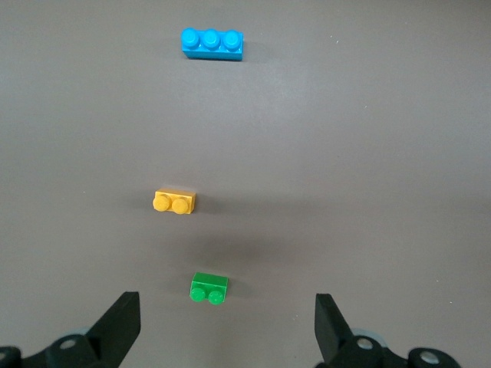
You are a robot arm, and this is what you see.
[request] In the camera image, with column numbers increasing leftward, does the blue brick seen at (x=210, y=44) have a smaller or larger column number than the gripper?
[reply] larger
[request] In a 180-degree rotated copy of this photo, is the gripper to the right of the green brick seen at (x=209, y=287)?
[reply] no
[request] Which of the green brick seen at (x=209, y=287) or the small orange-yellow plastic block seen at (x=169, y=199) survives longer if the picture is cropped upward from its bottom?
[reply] the small orange-yellow plastic block
